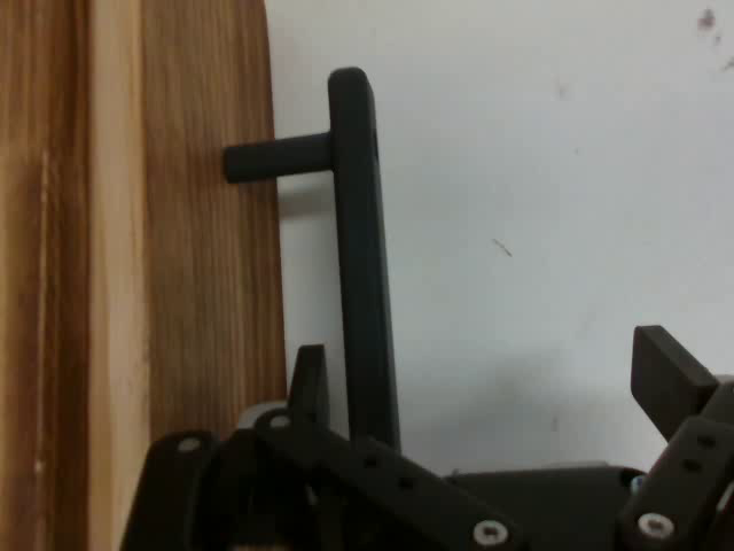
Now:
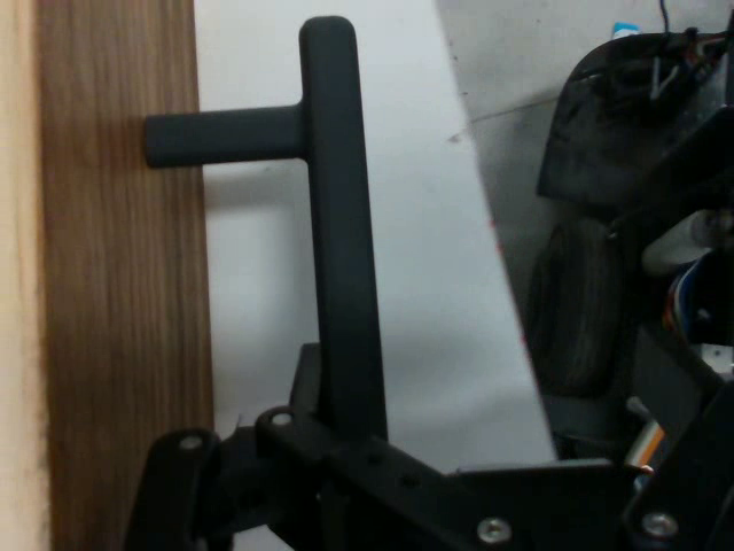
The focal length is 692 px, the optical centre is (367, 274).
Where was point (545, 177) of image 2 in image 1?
out of view
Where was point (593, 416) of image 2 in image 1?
out of view
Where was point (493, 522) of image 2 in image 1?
on the gripper
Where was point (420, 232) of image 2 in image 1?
out of view
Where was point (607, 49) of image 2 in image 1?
out of view
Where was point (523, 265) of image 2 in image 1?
out of view
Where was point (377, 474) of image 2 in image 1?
on the gripper
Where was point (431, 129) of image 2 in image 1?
out of view
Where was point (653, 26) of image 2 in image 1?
out of view
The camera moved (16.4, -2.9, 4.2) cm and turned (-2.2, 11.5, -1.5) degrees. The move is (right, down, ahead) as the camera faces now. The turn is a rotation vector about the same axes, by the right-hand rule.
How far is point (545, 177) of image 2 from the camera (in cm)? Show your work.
Same point in image 1: out of view, so can't triangulate
Estimated depth ≈ 64.6 cm
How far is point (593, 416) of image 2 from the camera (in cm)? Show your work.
Same point in image 1: out of view, so can't triangulate
Estimated depth ≈ 64.3 cm
